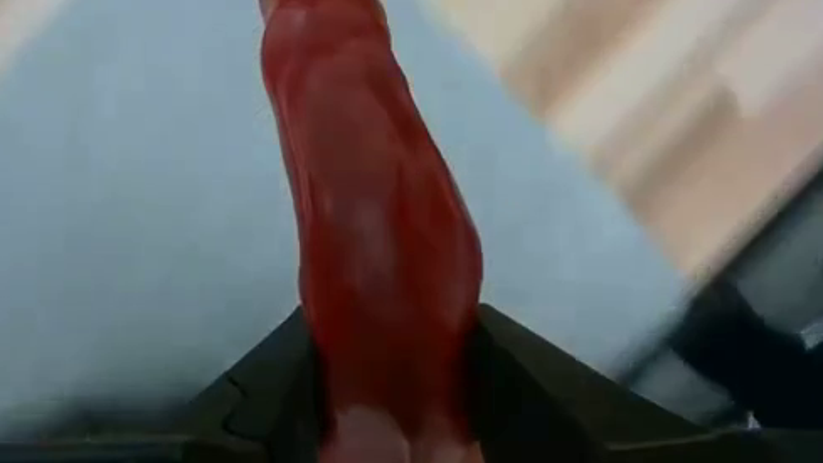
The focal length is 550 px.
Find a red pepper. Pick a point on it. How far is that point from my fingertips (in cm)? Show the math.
Where the fingertips would meet: at (388, 333), depth ≈ 11.0 cm
Red pepper: at (391, 258), depth ≈ 9.0 cm
Forward = object depth - fingertip depth = 9.0 - 11.0 = -2.0 cm
Right of the fingertips ≈ -0.1 cm
Down from the fingertips ≈ -1.6 cm
Distance = √(forward² + right² + down²) = √((-2.0)² + (-0.1)² + (-1.6)²) = 2.6 cm
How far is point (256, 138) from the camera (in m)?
0.270
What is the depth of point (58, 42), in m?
0.248
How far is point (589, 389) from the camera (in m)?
0.069
